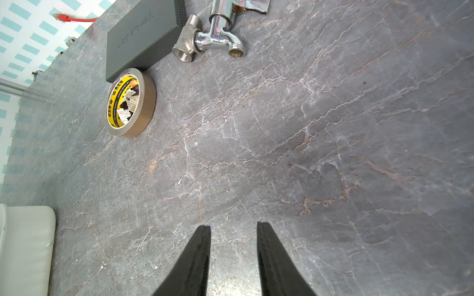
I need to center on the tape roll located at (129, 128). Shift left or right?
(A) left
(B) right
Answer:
A
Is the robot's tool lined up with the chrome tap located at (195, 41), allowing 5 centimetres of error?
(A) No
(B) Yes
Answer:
A
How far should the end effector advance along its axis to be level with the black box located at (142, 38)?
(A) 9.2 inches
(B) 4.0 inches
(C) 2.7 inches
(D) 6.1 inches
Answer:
A
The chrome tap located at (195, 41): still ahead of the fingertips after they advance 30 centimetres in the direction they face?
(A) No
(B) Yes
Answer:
A
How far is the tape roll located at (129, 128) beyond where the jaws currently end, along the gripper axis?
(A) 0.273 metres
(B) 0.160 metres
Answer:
B
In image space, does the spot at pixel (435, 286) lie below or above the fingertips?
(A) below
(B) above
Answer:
A
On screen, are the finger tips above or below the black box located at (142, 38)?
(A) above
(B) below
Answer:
B
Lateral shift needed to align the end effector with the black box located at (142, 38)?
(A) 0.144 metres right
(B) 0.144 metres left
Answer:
B
